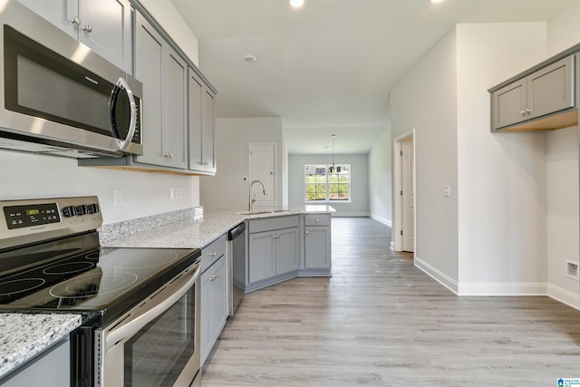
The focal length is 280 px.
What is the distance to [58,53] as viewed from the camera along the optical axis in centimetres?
101

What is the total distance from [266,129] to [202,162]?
169 inches

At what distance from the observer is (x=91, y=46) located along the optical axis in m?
1.26

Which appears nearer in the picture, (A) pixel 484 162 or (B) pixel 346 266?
(A) pixel 484 162

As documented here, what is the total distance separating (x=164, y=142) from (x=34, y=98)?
3.28 feet

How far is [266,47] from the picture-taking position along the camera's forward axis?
341cm

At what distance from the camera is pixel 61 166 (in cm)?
141

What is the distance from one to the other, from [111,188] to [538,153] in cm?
391

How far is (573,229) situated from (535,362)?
1.62 meters

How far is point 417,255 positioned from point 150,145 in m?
3.75

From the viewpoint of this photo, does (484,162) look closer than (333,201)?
Yes

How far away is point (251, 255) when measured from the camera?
3061mm

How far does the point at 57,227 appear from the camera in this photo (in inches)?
50.5

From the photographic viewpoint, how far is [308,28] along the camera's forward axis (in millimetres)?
2992

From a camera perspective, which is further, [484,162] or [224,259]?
[484,162]

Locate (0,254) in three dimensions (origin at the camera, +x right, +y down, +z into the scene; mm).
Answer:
(-1068, 224, 1030)

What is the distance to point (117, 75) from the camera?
1.34 m

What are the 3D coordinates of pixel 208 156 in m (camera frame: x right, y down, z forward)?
(-0.81, -0.37, 2.80)

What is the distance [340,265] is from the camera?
4.22m

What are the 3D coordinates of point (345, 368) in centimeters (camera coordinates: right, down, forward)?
(36, 112, 179)

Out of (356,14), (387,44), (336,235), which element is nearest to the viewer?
(356,14)

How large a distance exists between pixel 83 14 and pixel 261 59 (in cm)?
276

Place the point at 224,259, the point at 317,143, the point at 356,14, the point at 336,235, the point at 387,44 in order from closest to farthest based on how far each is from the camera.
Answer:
the point at 224,259
the point at 356,14
the point at 387,44
the point at 336,235
the point at 317,143
